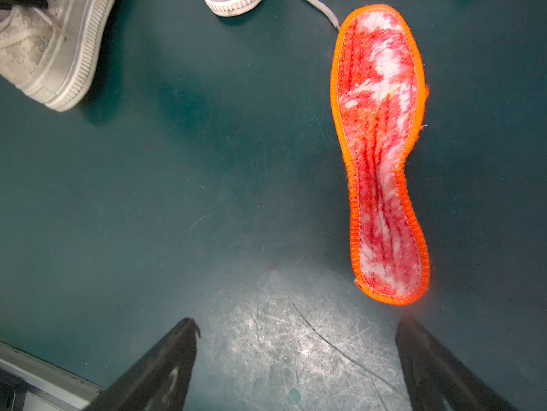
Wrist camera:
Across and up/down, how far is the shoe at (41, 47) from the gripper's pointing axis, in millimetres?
left: 293 millimetres, up: 118 millimetres
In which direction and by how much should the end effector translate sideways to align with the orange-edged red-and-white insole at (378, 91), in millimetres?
right: 70 millimetres
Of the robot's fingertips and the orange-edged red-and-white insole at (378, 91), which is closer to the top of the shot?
the orange-edged red-and-white insole at (378, 91)
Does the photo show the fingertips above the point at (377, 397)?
yes
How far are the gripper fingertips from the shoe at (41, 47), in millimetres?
400 millimetres
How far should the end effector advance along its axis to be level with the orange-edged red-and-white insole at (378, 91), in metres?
0.153 metres
